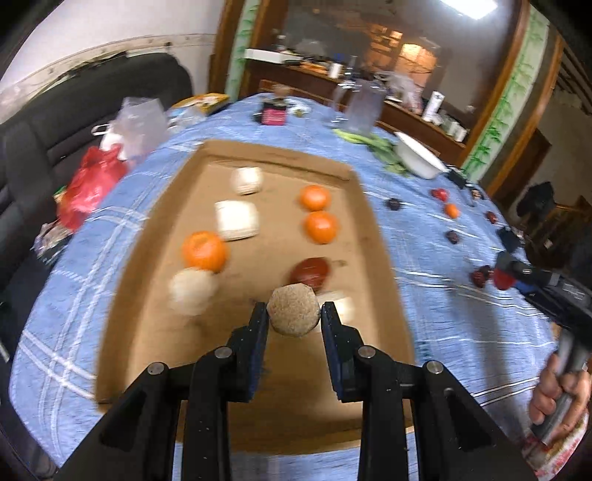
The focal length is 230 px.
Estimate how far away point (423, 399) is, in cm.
5.5
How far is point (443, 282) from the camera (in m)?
0.247
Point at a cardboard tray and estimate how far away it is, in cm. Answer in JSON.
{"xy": [122, 281], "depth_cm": 11.9}
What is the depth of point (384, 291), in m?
0.188
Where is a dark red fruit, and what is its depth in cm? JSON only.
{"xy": [310, 272], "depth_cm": 17.4}
